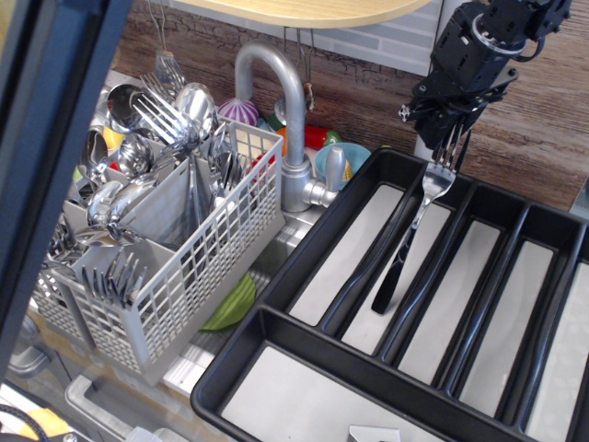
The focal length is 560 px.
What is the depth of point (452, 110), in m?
0.42
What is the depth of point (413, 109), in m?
0.42
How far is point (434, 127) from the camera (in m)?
0.44
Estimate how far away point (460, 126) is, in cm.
45.6
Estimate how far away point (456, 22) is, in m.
0.40
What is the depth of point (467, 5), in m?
0.40
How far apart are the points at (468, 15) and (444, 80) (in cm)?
4.8
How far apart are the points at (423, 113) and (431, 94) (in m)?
0.02
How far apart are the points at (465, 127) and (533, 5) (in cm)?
12.1
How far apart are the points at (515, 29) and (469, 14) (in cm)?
4.1
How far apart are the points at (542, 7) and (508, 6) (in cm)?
2.1
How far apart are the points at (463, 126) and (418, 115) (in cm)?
5.2
